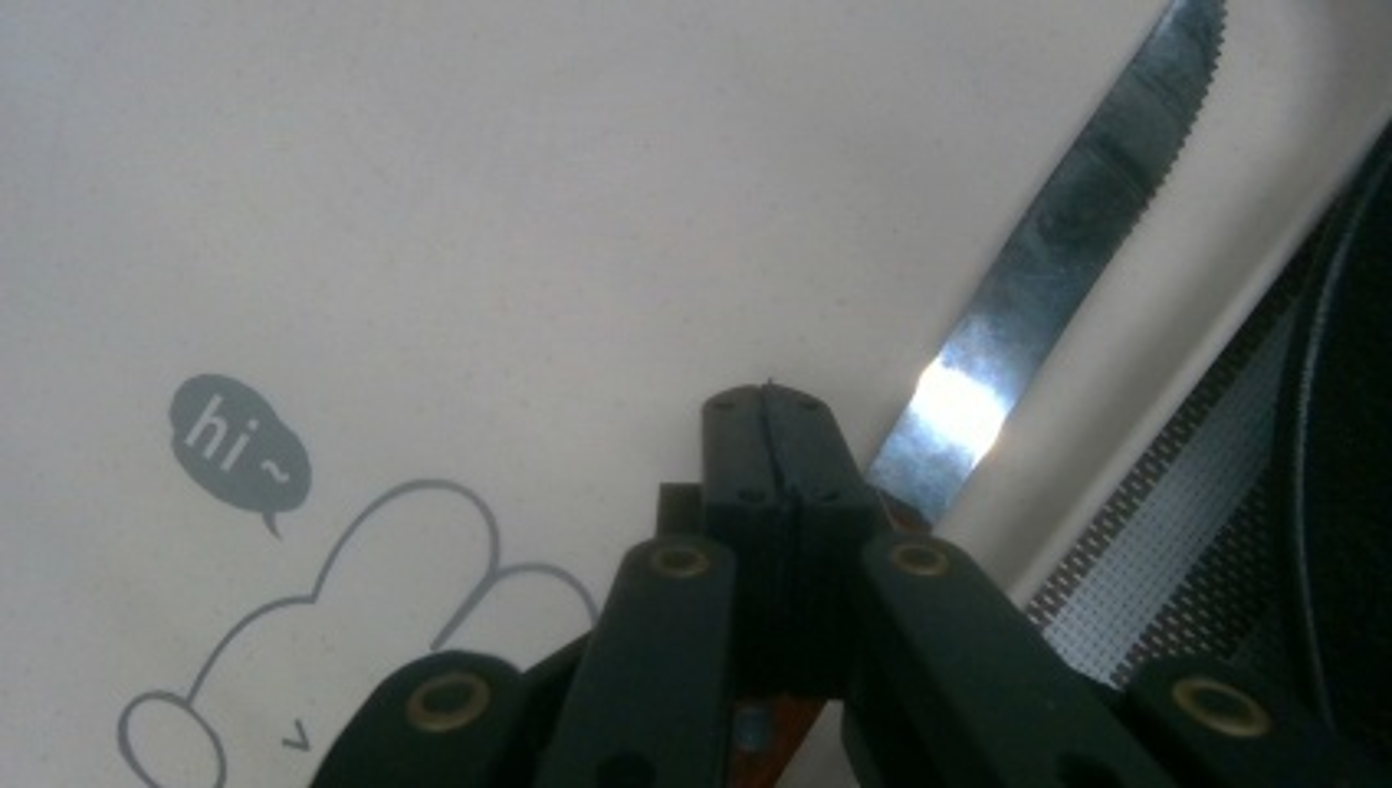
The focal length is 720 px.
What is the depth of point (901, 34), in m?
0.125
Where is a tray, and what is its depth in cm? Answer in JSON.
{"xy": [494, 211], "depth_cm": 12.8}
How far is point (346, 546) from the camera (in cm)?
12.1
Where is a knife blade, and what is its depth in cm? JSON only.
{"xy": [1052, 261], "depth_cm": 11.3}
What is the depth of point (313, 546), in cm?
12.2
